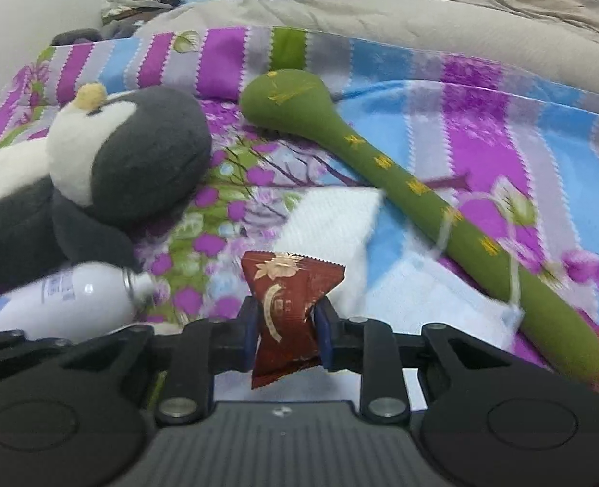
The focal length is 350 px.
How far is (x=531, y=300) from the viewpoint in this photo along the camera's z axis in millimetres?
189

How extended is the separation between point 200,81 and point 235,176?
20.6cm

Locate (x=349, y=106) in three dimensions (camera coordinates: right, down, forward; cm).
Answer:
(5.6, -14.9, 36.8)

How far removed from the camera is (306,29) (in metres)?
0.401

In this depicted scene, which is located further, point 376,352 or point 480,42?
point 480,42

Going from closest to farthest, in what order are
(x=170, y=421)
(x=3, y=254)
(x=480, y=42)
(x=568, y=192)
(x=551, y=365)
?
(x=170, y=421) < (x=551, y=365) < (x=3, y=254) < (x=568, y=192) < (x=480, y=42)

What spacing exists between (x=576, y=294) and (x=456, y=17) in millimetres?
378

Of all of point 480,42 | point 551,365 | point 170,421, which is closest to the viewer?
point 170,421

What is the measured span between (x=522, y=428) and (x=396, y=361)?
0.112ft

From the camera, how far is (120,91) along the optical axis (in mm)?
468

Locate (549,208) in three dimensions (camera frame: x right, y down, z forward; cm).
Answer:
(22.3, -2.7, 25.9)

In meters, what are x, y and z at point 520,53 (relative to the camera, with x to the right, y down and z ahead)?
(0.281, -0.229, 0.335)

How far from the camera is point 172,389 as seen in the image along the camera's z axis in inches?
2.47

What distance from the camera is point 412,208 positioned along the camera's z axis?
25.7 cm

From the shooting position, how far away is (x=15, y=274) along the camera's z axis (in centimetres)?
22.5

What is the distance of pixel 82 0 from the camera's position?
3.528 feet

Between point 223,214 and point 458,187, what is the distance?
19.9 cm

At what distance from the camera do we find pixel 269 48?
412mm

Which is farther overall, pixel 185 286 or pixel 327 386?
pixel 185 286

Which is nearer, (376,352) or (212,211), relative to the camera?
(376,352)

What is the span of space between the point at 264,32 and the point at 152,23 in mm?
283

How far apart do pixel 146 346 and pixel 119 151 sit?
199 mm

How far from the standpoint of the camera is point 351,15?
0.406m
